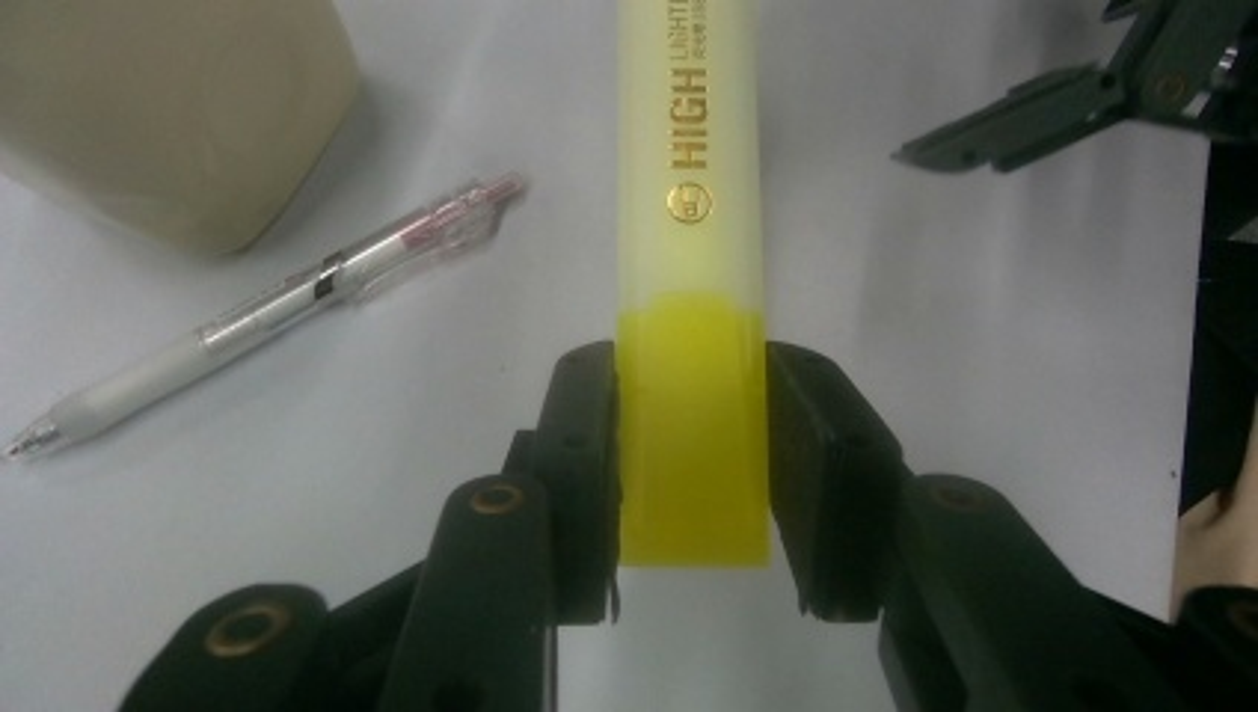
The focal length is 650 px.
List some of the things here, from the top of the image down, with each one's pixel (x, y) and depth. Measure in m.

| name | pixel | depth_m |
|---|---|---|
| beige container | [179, 123] | 0.137 |
| clear pen | [470, 218] | 0.192 |

